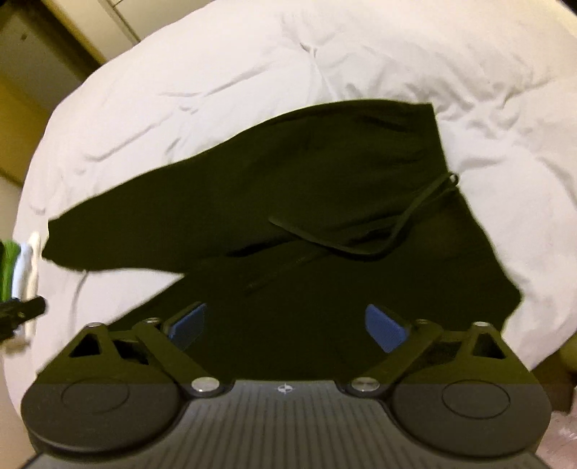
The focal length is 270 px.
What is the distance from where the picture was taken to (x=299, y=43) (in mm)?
480

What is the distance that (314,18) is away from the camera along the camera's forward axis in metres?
0.457

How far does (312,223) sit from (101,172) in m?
0.533

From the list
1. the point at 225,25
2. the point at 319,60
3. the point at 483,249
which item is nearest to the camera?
the point at 483,249

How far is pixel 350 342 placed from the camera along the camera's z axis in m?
0.269

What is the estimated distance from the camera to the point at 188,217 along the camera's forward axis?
0.391 meters

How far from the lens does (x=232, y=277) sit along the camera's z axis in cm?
32.1

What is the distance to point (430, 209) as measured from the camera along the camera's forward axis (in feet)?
0.943

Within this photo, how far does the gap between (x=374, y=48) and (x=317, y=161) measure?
0.848 ft

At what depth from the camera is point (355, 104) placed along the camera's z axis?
37.0cm

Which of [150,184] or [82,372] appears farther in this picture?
[150,184]

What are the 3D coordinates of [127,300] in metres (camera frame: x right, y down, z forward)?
(-0.256, 0.094, 0.375)

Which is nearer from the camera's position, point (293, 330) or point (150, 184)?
point (293, 330)

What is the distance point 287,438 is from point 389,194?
1.028ft

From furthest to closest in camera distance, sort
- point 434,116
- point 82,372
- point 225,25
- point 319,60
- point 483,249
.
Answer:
point 225,25
point 319,60
point 434,116
point 483,249
point 82,372

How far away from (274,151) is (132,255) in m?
0.290

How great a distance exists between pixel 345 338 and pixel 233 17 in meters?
0.911

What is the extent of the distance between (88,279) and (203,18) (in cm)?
91.6

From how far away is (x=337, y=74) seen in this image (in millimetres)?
406

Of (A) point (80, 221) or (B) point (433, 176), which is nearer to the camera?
(B) point (433, 176)

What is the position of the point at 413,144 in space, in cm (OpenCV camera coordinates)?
(18.0, -13.9, 33.1)

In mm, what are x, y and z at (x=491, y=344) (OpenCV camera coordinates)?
(67, 33, 64)

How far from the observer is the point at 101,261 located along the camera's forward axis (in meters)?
0.419
